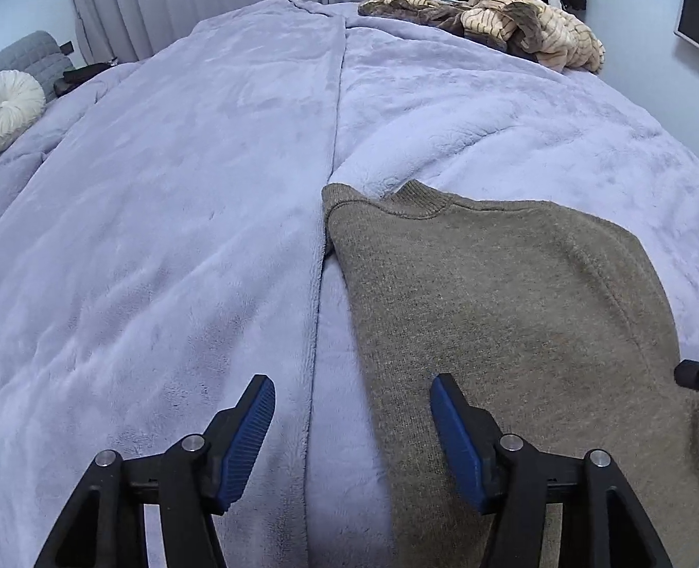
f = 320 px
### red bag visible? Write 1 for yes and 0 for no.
0

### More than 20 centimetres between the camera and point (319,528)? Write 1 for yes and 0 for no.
0

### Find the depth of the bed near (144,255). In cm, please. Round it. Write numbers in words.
Twenty-one centimetres

